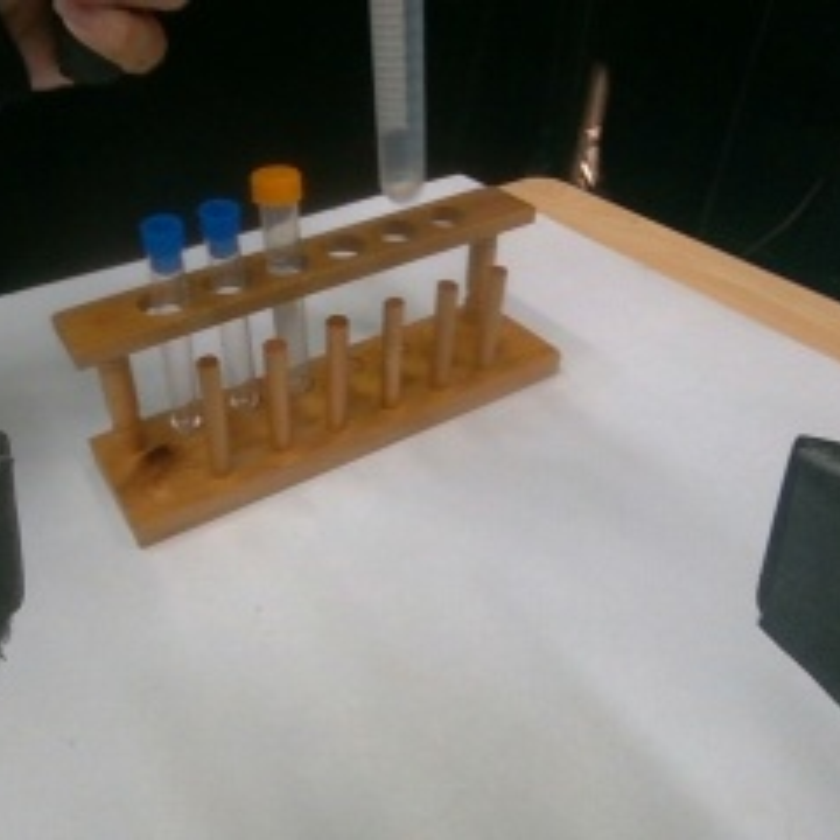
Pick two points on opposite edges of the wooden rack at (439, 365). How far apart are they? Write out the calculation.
Physical span ≈ 19.5 cm
Edges: (114, 424), (502, 306)
Apparent span = √((502 − 114)² + (424 − 306)²) = 406 px
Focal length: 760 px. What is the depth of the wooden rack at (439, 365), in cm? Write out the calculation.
Depth = focal length × physical span ÷ apparent span = 760 × 19.5 ÷ 406 = 36.5 cm
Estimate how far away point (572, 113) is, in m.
1.487
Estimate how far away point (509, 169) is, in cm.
159.6
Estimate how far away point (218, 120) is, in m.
1.259
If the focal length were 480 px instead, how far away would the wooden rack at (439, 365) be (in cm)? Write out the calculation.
Depth = focal length × physical span ÷ apparent span = 480 × 19.5 ÷ 406 = 23.1 cm
